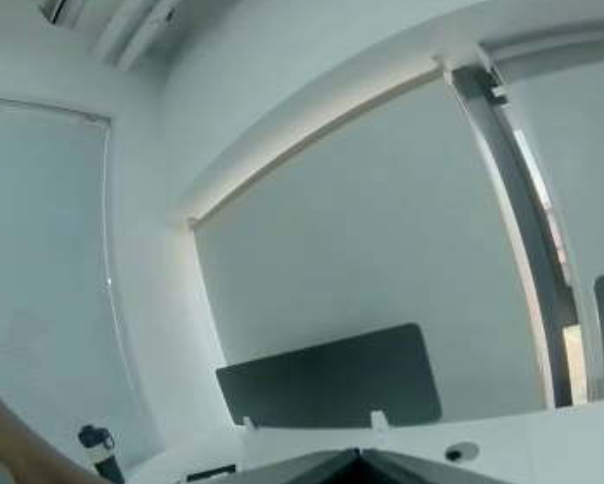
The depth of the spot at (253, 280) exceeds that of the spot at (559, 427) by 833mm.
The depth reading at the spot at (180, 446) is 801mm.
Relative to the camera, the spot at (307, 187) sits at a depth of 940mm.
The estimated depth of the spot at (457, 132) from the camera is 647mm.
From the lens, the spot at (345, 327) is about 780mm away.
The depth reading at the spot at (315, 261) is 879mm.
